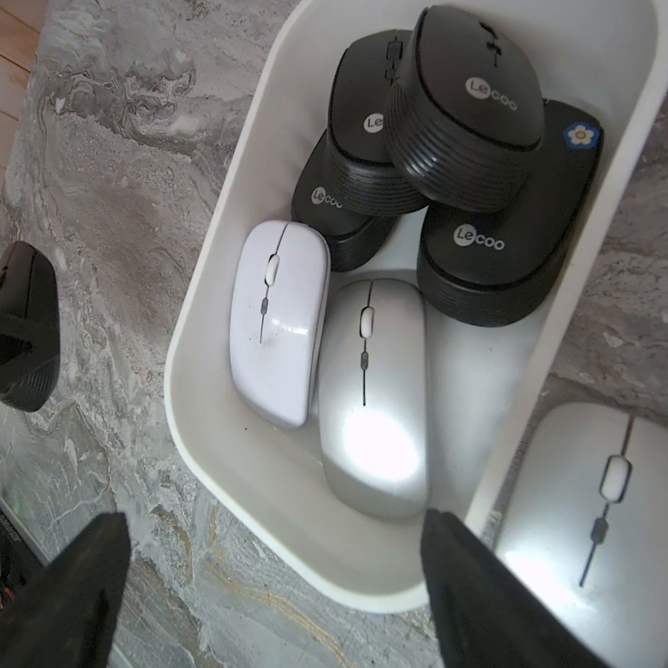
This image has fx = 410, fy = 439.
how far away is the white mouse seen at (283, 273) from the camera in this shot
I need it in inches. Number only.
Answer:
8.6
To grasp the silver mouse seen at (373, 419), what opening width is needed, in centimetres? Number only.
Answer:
5.5
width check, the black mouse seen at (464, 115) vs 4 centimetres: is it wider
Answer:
yes
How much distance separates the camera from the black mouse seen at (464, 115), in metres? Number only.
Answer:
0.146
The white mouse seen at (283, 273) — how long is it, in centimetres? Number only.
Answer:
10.5
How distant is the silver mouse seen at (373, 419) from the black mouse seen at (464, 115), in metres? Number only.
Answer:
0.131
